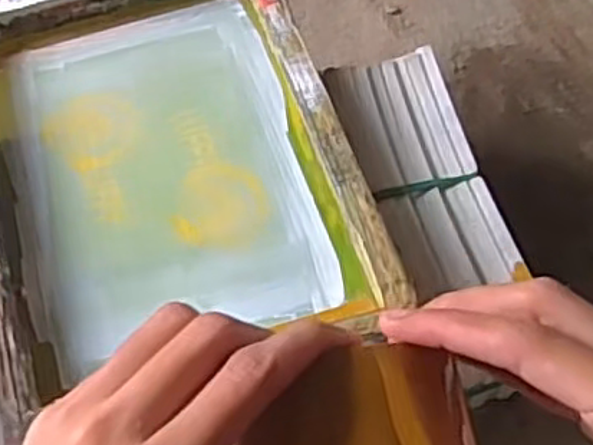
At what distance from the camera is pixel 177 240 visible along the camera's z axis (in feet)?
2.155

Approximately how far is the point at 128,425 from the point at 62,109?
523 mm

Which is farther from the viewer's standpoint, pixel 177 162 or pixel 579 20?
pixel 579 20

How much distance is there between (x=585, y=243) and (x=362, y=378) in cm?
63.0

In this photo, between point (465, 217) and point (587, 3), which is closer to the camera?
point (465, 217)

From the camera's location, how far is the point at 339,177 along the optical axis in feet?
2.112

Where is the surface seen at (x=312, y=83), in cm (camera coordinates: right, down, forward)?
(1.2, -10.9, 67.5)

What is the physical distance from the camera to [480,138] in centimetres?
88.1

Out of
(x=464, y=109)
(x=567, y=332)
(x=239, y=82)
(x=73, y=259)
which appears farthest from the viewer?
(x=464, y=109)

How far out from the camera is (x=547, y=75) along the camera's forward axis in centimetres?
90.6

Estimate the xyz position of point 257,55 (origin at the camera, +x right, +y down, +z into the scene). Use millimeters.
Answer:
(-33, -142, 730)

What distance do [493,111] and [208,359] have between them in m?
0.705

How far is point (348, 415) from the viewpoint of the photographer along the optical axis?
256mm

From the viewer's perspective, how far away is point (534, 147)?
0.877 metres

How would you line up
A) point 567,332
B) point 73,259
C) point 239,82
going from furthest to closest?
point 239,82
point 73,259
point 567,332

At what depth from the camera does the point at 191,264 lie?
0.647 meters

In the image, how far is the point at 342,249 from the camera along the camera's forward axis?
2.134ft

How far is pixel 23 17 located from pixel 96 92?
9.8 cm

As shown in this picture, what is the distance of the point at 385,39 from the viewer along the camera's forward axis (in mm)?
922

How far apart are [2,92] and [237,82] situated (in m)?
0.200

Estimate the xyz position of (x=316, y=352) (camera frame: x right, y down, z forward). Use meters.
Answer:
(0.006, 0.037, 0.251)

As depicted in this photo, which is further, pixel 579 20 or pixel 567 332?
pixel 579 20

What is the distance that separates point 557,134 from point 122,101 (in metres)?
0.442
